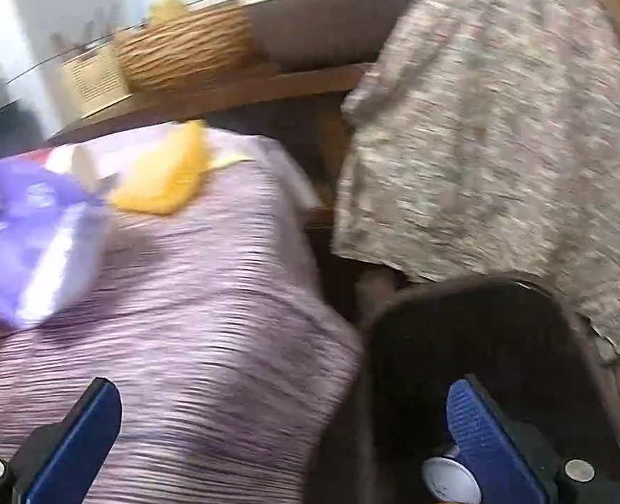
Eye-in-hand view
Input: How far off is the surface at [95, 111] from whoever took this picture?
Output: 94.6 cm.
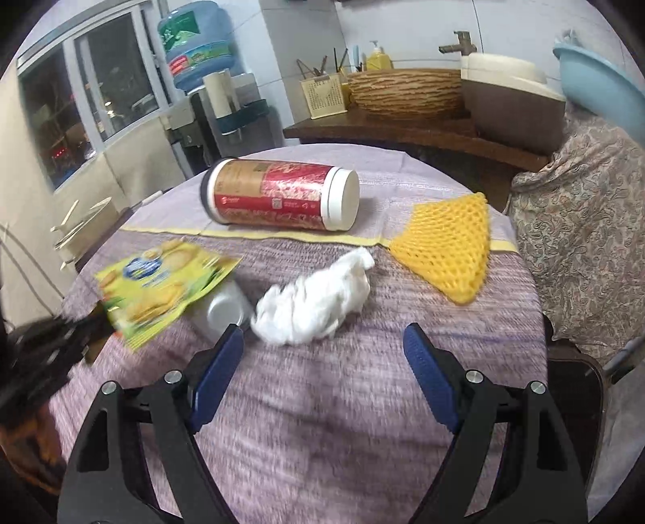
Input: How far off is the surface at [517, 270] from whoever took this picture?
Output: 16.7 cm.
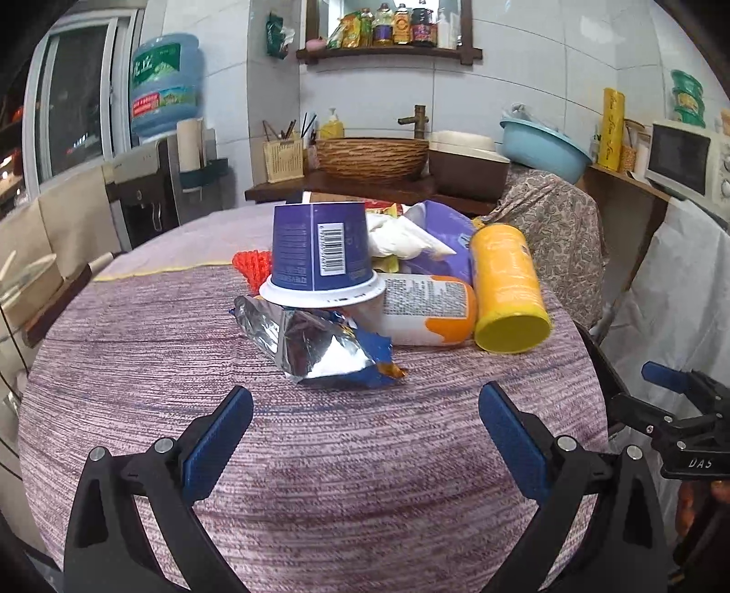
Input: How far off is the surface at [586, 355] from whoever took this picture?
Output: 23.3 cm.
